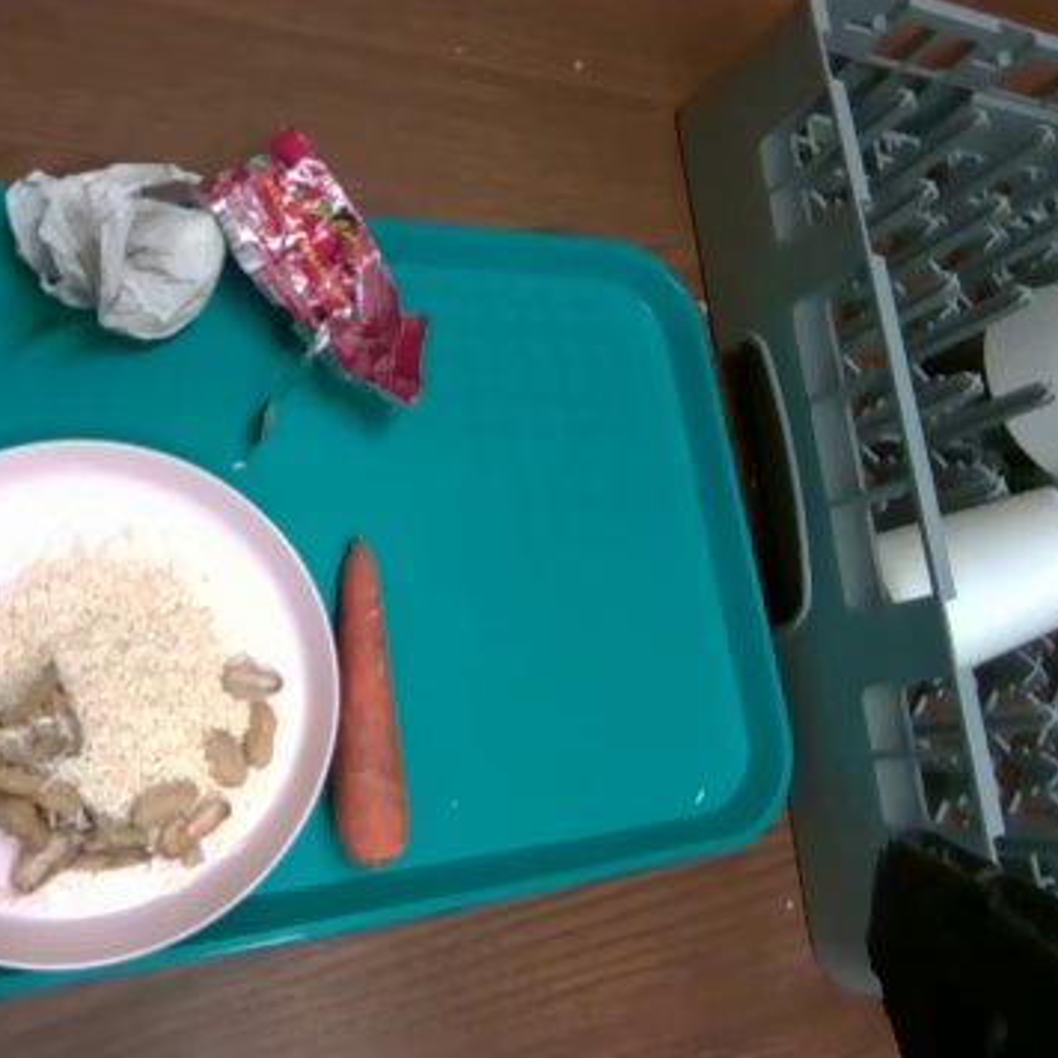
Ignore everything else; how wide is the white tissue? Answer in centimetres. 7.6 centimetres.
Tell me which of the white tissue and the teal tray is more distant from the lens. The teal tray.
